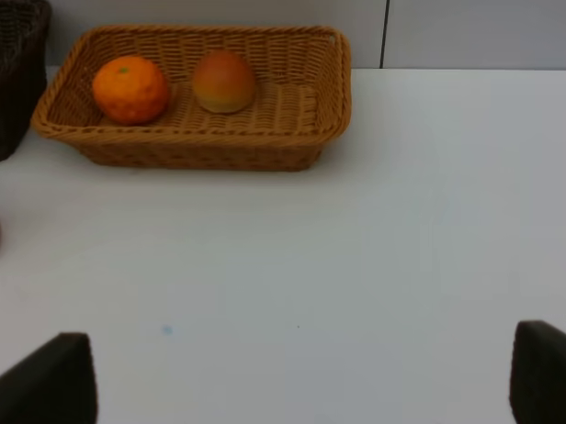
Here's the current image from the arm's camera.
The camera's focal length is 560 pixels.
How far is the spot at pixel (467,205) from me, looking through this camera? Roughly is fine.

I'd estimate 51 cm.

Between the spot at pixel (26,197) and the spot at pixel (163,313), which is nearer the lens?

Closer: the spot at pixel (163,313)

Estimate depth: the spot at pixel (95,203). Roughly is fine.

That's 53 cm.

